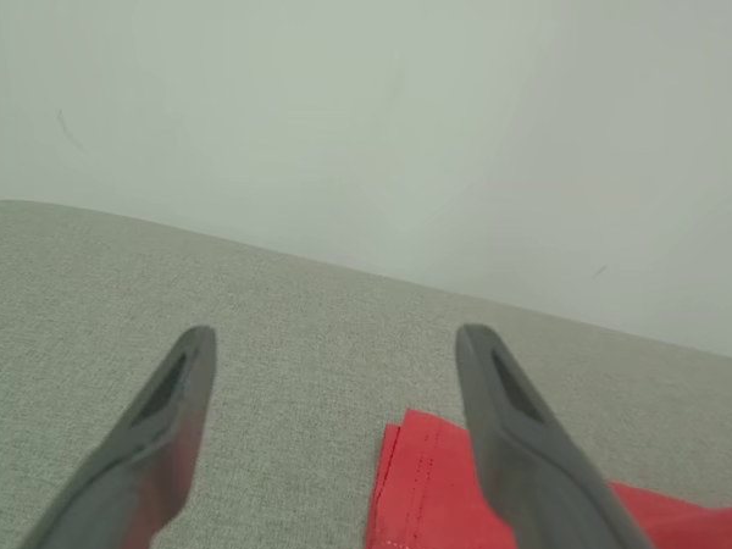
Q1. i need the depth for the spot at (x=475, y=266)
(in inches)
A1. around 25.8 inches

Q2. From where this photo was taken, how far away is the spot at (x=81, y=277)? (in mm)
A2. around 366 millimetres

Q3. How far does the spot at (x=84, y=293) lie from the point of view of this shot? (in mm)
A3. around 347 millimetres

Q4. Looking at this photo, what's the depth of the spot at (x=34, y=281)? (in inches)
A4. around 13.8 inches

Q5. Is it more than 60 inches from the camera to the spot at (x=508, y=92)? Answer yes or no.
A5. no

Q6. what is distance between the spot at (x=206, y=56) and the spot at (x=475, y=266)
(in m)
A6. around 0.345 metres

